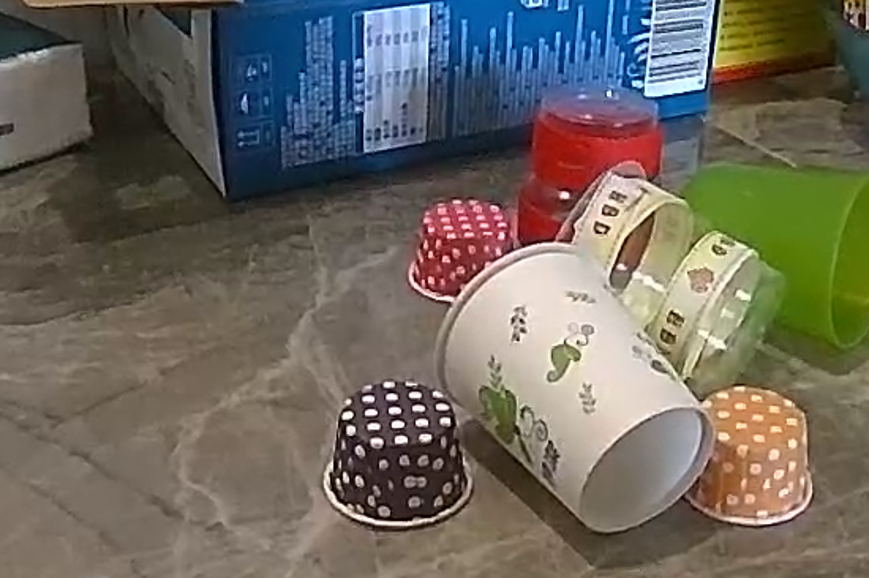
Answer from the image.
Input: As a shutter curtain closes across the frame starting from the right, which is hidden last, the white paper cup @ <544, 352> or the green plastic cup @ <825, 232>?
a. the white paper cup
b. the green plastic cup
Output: a
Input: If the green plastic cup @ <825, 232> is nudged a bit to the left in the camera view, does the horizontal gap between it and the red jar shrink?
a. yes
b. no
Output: a
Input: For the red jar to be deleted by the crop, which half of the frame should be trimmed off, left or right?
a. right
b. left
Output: a
